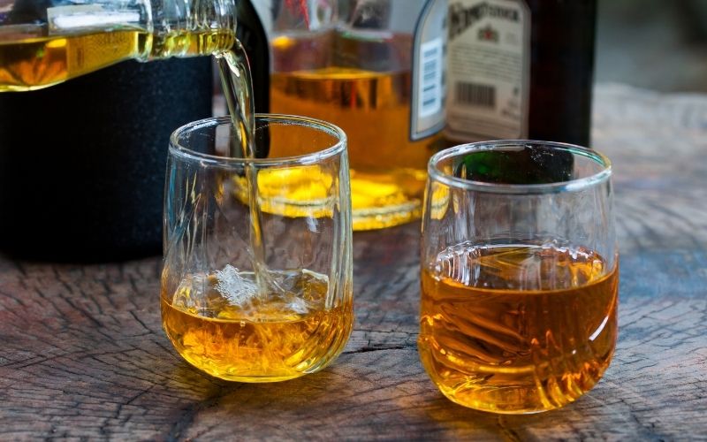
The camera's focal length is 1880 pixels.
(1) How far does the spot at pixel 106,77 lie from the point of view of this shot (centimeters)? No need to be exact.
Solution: roughly 88cm
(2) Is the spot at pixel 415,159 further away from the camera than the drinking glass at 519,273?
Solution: yes
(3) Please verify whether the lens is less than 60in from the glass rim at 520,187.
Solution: yes
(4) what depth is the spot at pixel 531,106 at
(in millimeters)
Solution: roughly 1042mm
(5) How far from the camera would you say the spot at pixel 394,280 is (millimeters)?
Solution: roughly 890mm
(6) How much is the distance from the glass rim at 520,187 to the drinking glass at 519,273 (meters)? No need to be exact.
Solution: roughly 0.04m
